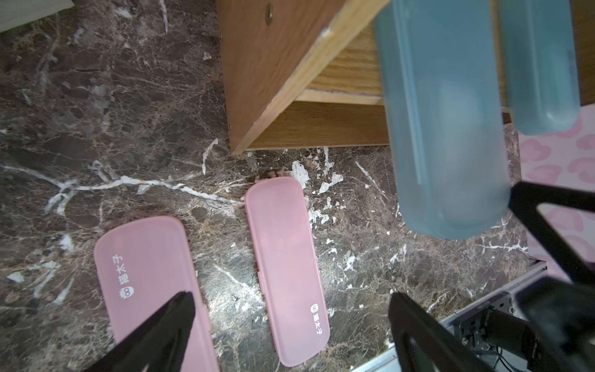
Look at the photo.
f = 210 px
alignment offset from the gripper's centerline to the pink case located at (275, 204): left by 0.7 inches / down by 1.8 inches
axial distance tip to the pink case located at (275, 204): 6.1 inches
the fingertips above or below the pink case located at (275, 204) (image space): below
